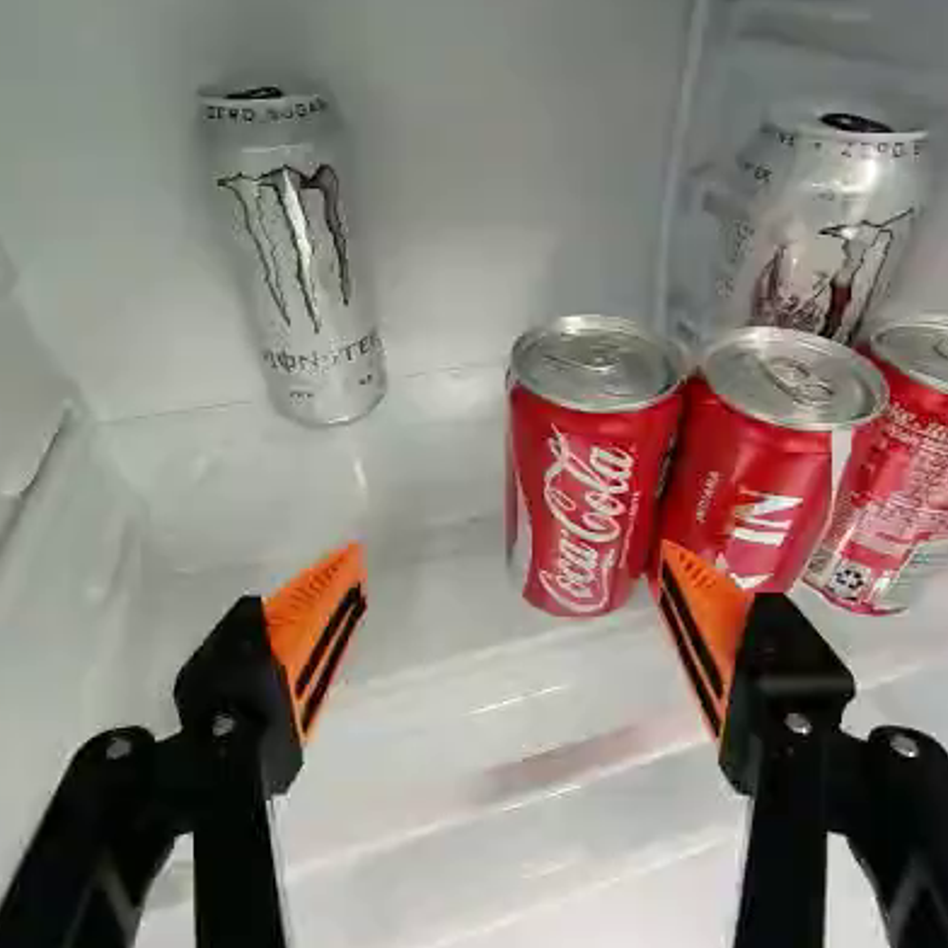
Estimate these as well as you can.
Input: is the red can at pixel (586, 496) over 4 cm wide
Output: Yes
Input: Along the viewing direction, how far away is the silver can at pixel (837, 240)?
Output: I'd say 19.8 cm.
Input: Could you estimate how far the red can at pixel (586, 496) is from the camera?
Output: 18.5 cm from the camera.
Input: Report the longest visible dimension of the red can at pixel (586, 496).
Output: It comes to about 11.1 cm.
